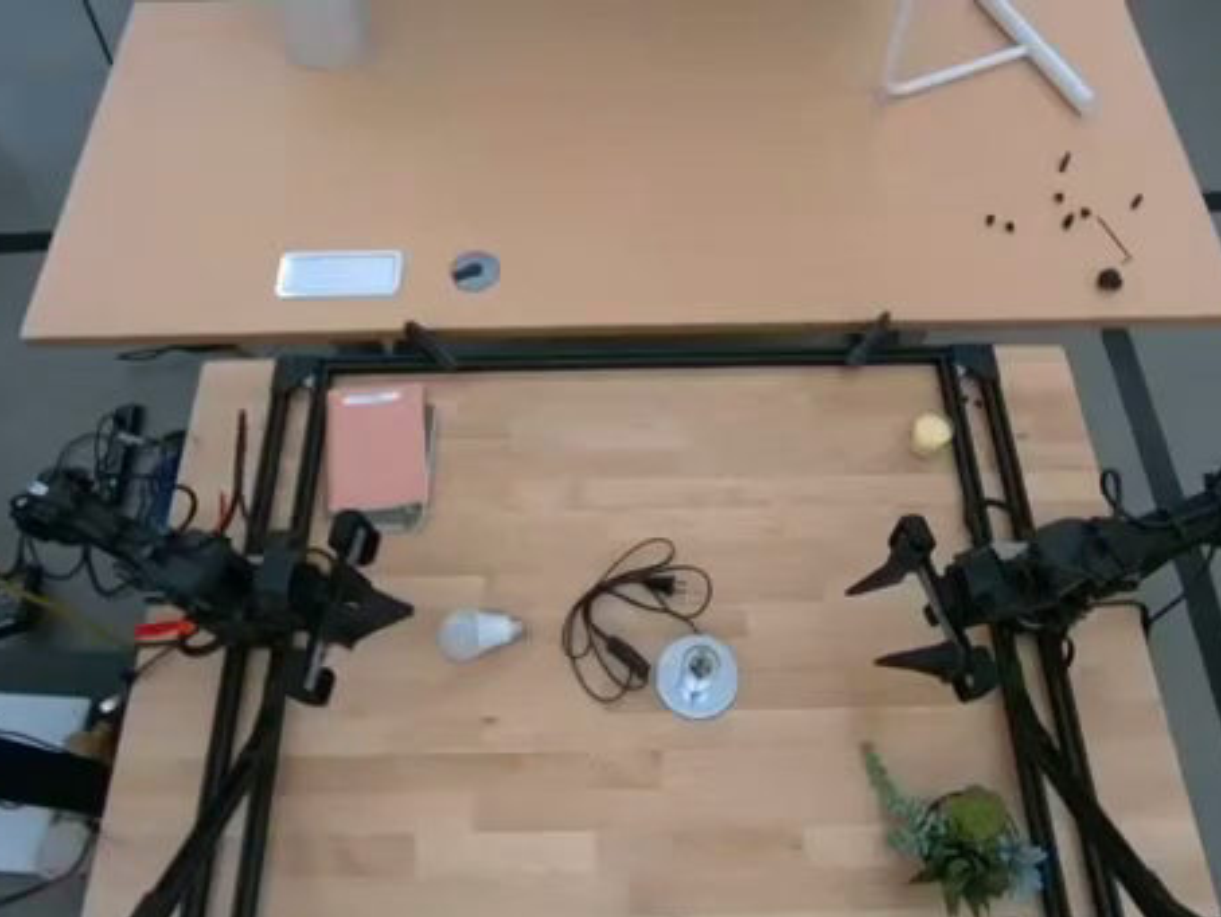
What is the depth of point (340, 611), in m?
0.80
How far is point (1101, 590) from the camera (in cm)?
83.2
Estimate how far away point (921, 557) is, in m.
0.87
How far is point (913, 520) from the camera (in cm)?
87.4
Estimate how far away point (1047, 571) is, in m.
0.79
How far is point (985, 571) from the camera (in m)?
0.79
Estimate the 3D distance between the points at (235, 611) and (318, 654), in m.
0.10
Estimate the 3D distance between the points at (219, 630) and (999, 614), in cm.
78.2
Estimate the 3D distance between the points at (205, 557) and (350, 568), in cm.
12.6
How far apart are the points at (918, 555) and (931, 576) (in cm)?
2.6
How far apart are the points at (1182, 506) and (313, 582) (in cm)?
88.0
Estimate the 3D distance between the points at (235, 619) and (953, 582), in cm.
70.3
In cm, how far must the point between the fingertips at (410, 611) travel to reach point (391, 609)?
1.7
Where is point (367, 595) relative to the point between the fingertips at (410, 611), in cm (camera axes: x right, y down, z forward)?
-4.2, -1.5, 0.4
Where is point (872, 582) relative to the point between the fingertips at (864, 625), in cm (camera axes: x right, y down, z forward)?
1.3, -4.1, 1.7
